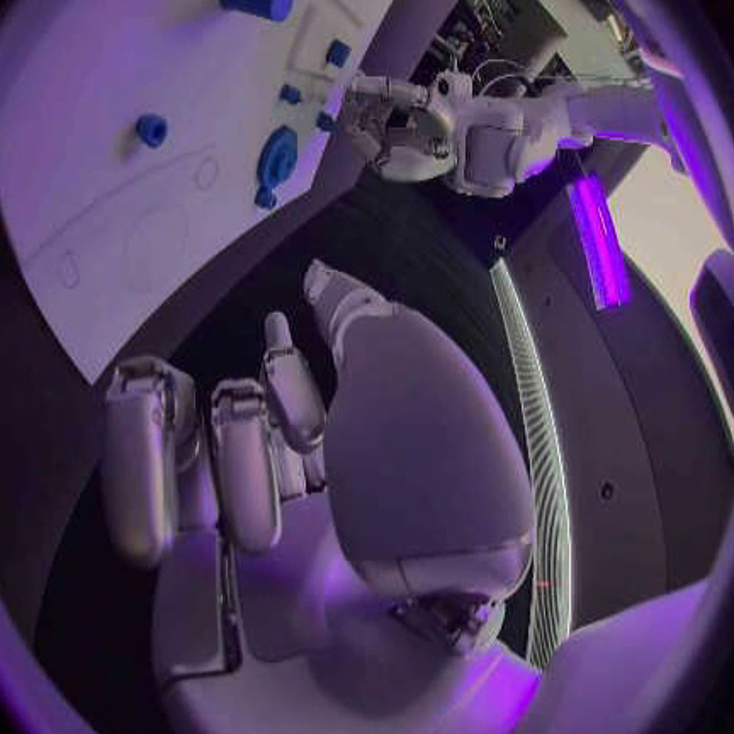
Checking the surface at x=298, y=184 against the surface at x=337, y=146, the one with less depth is the surface at x=298, y=184.
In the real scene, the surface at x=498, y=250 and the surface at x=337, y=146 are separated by 2.76 m, point to point.
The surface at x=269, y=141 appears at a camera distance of 0.17 m.
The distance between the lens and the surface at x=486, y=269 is 2.48 m.
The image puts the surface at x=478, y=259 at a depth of 2.44 m.
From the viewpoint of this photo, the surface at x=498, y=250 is 2.41 m away.
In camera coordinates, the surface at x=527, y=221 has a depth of 2.21 m.
